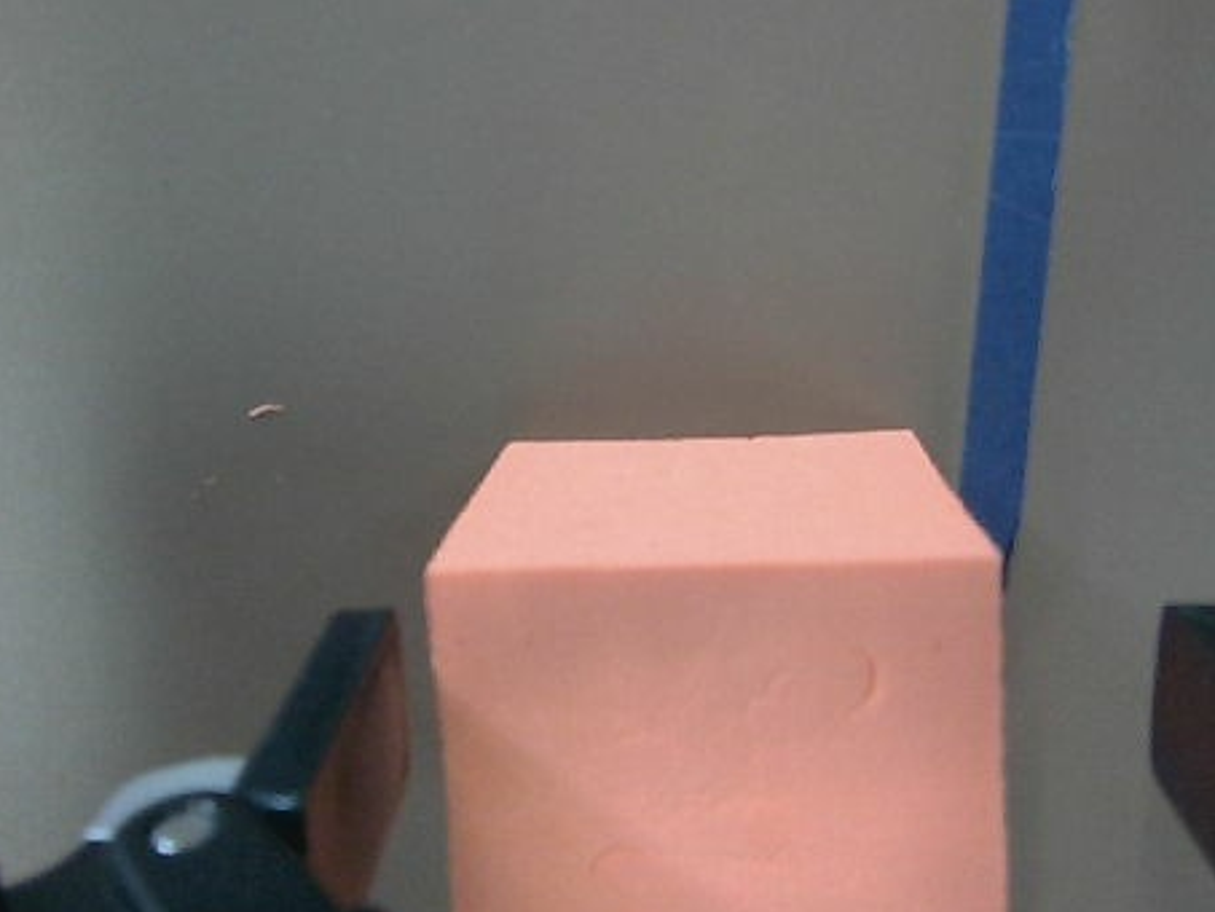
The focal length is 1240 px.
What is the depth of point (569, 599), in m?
0.128
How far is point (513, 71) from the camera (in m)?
0.187
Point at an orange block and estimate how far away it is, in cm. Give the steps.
Position in the image: (720, 650)
Edge pixels: (444, 721), (999, 706)
Span in the image = sqrt((999 - 444)^2 + (721 - 706)^2) = 555 px
True span ≈ 5.8 cm
Depth = focal length * true span / span in the image = 1240 * 5.8 / 555 = 13.0 cm
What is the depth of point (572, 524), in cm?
14.5
